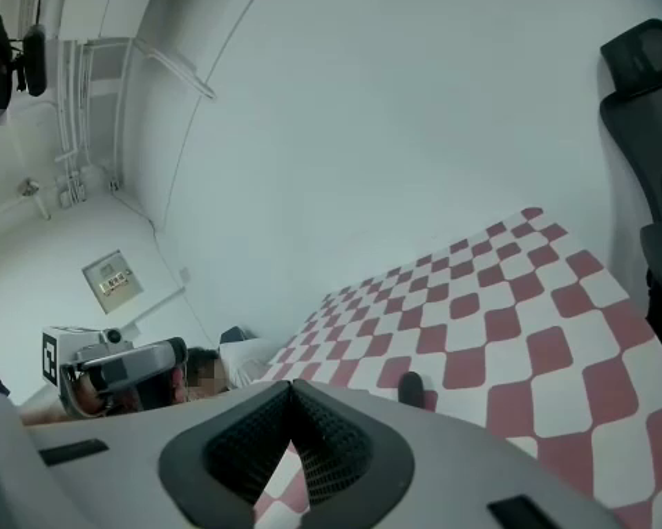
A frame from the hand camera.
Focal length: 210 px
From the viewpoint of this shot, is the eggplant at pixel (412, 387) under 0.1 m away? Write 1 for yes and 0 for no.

0

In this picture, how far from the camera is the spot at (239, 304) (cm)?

Approx. 167.6 cm

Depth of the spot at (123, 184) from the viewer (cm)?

Approx. 165.9 cm

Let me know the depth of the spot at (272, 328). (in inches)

Approx. 62.8 in

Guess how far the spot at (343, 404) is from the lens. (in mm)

Approx. 76 mm

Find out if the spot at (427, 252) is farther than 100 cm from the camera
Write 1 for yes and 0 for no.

0

